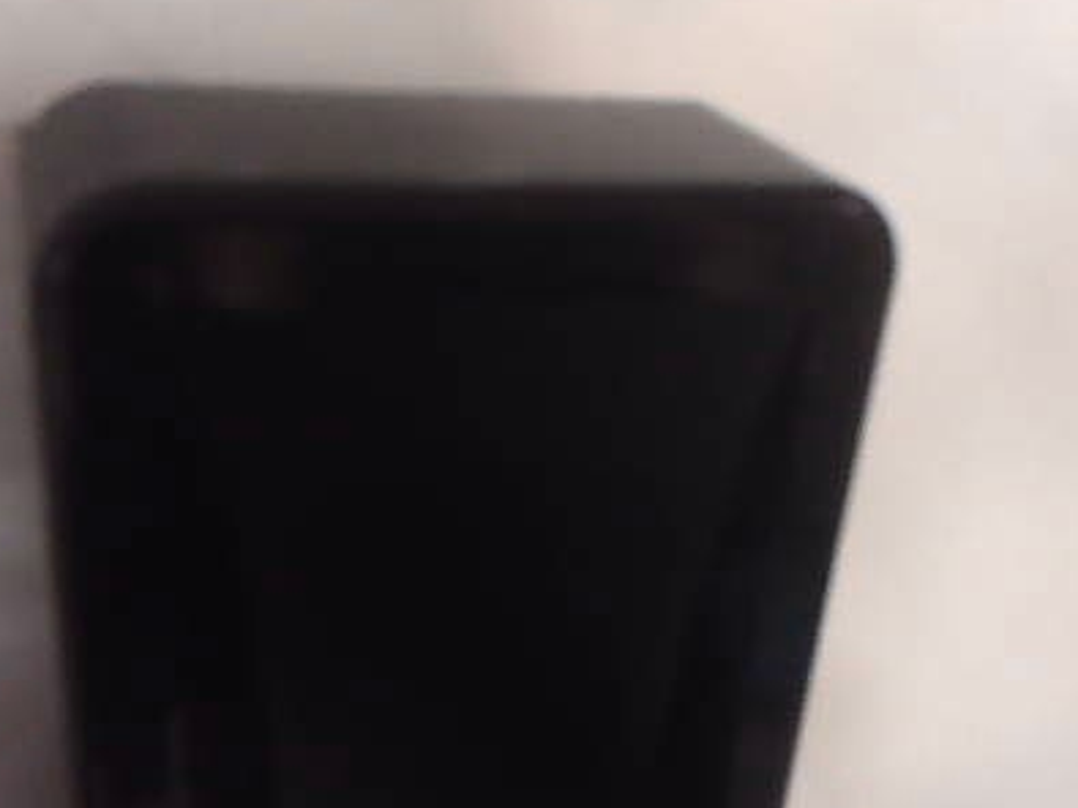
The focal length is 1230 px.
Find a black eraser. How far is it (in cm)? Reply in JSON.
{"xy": [457, 585], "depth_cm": 7.7}
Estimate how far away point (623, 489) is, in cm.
7.8
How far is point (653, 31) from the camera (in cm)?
10.6
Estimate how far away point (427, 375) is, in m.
0.072
